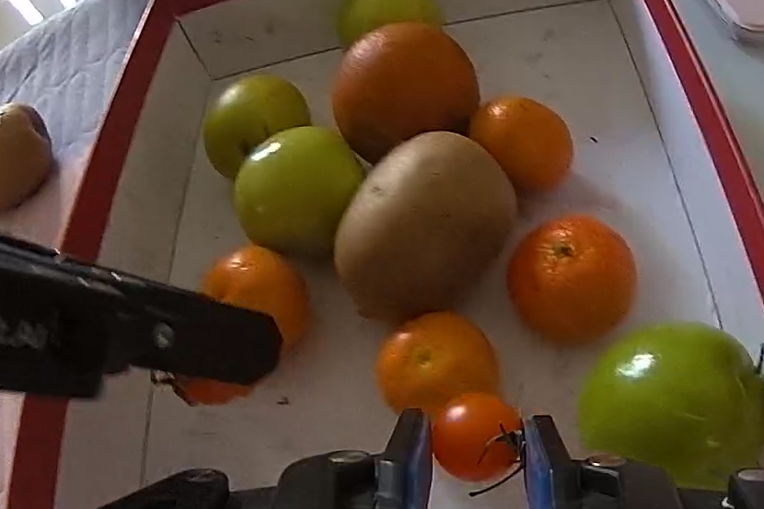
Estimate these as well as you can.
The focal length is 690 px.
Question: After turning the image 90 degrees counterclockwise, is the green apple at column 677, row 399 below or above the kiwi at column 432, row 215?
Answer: above

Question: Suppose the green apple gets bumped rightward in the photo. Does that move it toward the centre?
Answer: no

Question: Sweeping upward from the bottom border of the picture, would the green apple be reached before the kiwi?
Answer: yes

